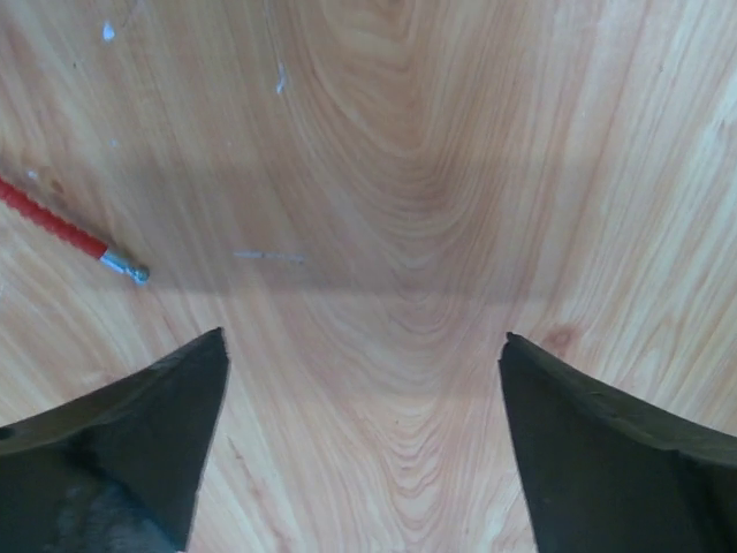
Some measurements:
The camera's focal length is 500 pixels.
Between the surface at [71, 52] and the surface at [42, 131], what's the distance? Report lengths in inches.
1.0

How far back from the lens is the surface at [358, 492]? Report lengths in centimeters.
26.0

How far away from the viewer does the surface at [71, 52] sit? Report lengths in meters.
0.116

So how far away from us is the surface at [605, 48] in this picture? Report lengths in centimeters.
11.1

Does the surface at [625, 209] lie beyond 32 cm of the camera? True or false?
false

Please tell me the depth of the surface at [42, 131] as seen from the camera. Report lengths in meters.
0.130

